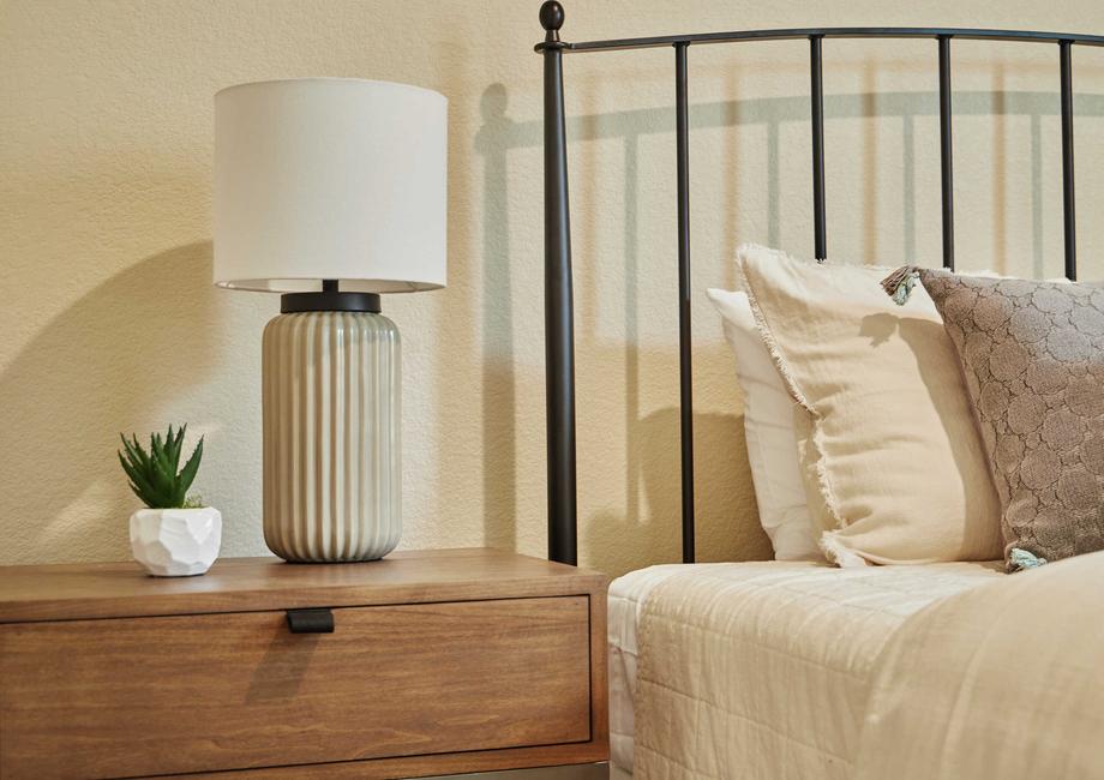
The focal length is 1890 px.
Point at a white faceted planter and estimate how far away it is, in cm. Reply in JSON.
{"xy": [177, 540], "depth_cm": 205.0}
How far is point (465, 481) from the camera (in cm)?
252.9
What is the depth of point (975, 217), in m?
2.748
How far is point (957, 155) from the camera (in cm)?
275.0
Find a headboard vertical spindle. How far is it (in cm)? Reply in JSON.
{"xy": [685, 292], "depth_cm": 253.2}
